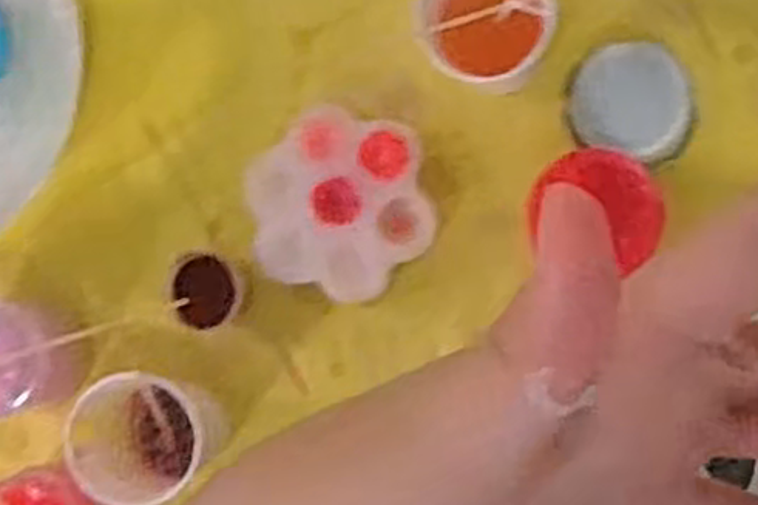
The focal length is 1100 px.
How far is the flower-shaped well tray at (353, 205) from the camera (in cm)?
65.3
